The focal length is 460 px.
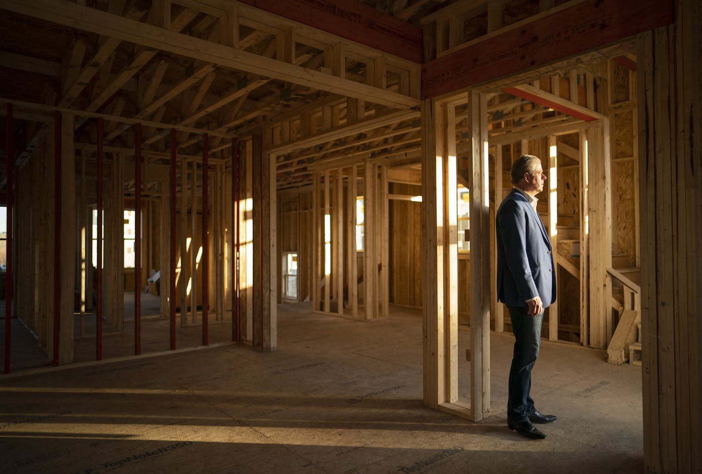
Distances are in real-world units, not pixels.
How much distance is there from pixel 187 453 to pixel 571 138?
7.49 m

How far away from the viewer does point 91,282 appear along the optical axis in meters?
10.4

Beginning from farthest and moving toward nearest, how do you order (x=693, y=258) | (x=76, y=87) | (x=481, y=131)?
(x=76, y=87), (x=481, y=131), (x=693, y=258)

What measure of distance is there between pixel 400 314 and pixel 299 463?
657 cm

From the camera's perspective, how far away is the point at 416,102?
400 cm

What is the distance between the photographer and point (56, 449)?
3.07 m

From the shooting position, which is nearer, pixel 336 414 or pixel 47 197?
pixel 336 414

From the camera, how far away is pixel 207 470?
275 cm

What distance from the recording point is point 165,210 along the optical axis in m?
8.98

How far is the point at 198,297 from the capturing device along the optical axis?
9688 mm

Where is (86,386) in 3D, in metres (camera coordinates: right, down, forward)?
(-2.56, 1.45, 4.48)

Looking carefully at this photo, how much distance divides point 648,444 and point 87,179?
1040cm

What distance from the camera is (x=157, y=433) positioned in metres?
3.31

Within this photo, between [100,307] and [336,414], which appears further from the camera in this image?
[100,307]

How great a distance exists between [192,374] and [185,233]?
3158 mm

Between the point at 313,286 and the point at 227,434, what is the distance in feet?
21.9

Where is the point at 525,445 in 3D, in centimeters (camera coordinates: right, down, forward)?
(116, 138, 309)

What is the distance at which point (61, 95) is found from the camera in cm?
498

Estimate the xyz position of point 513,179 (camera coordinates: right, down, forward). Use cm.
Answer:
(122, -43, 348)

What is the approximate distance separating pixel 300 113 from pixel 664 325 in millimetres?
4288

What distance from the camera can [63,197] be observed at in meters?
5.14

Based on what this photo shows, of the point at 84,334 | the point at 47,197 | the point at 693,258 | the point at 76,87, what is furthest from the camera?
the point at 84,334

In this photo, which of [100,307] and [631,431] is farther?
[100,307]
